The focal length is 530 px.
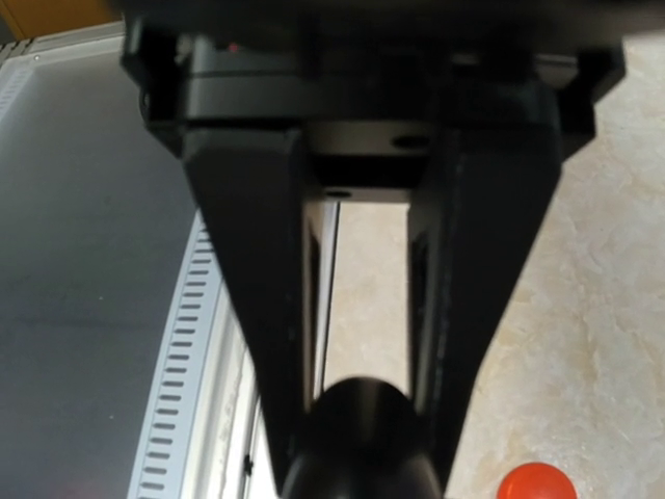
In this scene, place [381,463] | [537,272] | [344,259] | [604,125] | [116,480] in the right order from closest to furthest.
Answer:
[381,463]
[116,480]
[537,272]
[344,259]
[604,125]

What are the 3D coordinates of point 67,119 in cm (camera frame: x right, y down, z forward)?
(-31.8, -16.0, 59.9)

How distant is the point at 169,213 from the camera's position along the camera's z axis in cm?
47.9

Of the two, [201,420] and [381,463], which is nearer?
[381,463]

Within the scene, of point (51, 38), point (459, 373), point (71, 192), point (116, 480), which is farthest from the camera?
point (51, 38)

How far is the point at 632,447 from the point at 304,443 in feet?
1.025

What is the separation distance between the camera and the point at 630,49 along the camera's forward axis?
52.2cm

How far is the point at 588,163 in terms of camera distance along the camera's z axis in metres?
0.439

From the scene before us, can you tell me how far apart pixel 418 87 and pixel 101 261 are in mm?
433

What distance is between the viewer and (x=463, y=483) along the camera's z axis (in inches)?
12.26

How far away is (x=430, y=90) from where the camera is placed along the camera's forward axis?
0.088m

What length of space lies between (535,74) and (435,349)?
0.055 metres

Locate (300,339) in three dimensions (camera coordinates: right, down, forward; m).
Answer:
(-0.005, 0.017, 0.098)

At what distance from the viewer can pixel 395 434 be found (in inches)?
3.18

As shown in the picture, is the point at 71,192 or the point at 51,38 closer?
the point at 71,192

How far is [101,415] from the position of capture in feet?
1.227

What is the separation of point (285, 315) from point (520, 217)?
4.6 centimetres

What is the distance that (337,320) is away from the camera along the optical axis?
392mm

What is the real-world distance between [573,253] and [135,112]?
48.0cm

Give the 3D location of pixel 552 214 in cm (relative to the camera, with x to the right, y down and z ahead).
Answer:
(18.4, -2.9, 41.5)

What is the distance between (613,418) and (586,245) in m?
0.139

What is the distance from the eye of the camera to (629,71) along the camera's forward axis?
1.645ft

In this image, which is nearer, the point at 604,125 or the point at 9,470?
the point at 9,470
